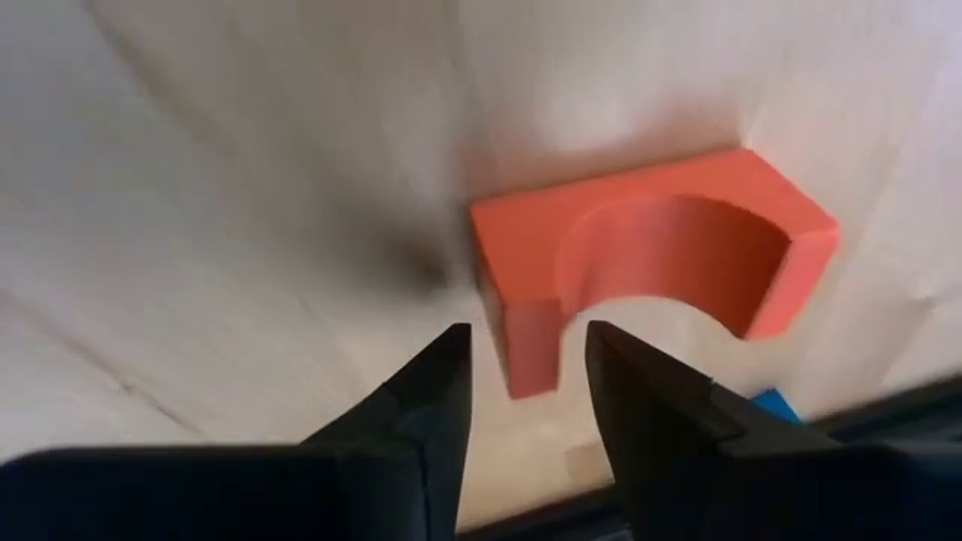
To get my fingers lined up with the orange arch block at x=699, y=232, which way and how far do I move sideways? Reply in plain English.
The sideways correction needed to align the end effector with the orange arch block at x=699, y=232 is 34mm right.

